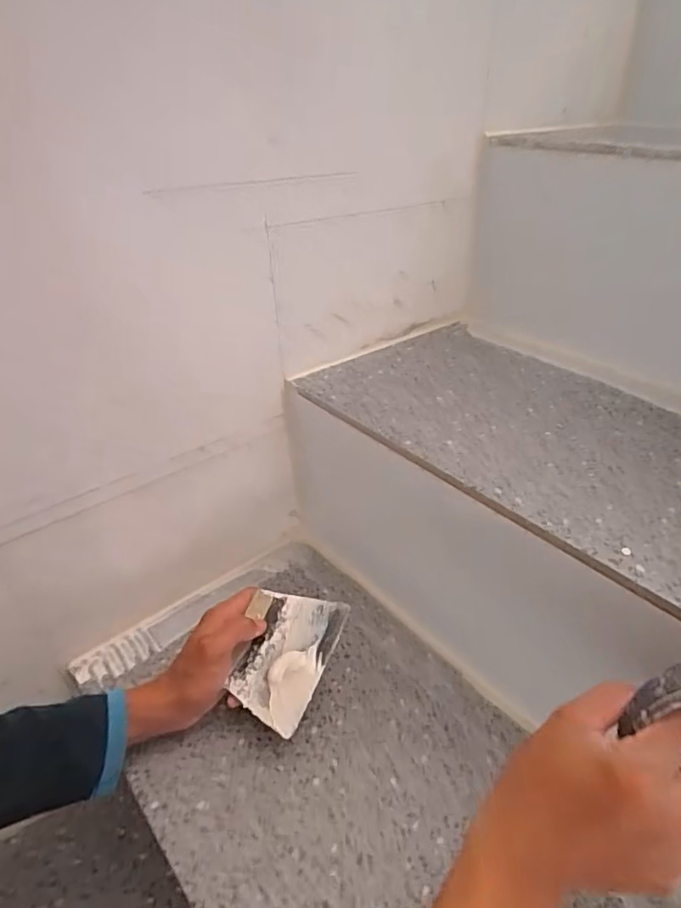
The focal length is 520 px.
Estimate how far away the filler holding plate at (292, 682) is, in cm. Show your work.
Edge pixels: (343, 603), (282, 737)
Actual size ≈ 12.6 cm
Apparent size = √((343 - 282)² + (737 - 603)²) = 147 px
Distance = focal length × actual size / apparent size = 520 × 12.6 / 147 = 44.6 cm
